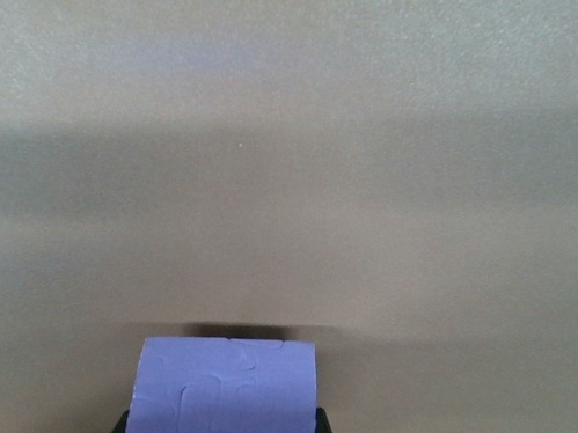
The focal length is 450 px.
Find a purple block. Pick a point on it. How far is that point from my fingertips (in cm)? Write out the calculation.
Where the fingertips would meet: pixel (224, 426), depth ≈ 16.4 cm
Purple block: pixel (221, 420), depth ≈ 13.4 cm
Ahead = object depth - fingertip depth = 13.4 - 16.4 = -3.0 cm
Right of the fingertips ≈ 0.1 cm
Down from the fingertips ≈ -1.2 cm
Total distance = sqrt(ahead^2 + right^2 + down^2) = sqrt((-3.0)^2 + 0.1^2 + (-1.2)^2) = 3.2 cm
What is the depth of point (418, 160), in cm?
15.5
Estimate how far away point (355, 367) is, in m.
0.186
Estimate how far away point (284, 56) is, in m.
0.145
